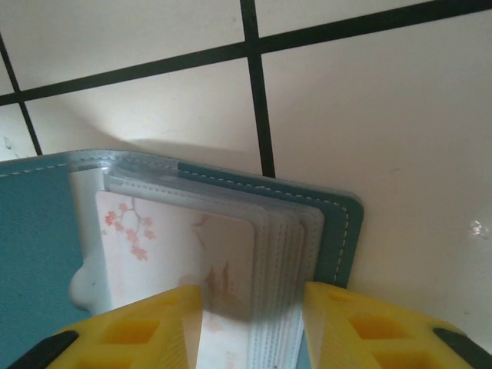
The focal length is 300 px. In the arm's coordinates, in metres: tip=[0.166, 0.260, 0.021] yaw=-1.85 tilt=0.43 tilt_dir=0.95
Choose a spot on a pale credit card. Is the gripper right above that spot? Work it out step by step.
Pale credit card: pixel (177, 246)
Where the gripper would land: (252, 299)
Error right in the picture ≈ -0.021 m
Error up in the picture ≈ 0.017 m
Picture right, in the arm's axes = (cos(yaw), sin(yaw)) = (cos(-1.85), sin(-1.85)) = (-0.276, -0.961)
Picture up, in the arm's axes = (-sin(yaw), cos(yaw)) = (0.961, -0.276)
Move = error right * picture right + error up * picture up = -0.021 * (-0.276, -0.961) + 0.017 * (0.961, -0.276) = (0.022, 0.015) m
Target = tip + move = (0.166, 0.260) + (0.022, 0.015) = (0.188, 0.275) m
Distance to move = sqrt(0.022^2 + 0.015^2) = 0.027 m
Lined up (within 0.02 m)? 0.027 >= 0.02, so no
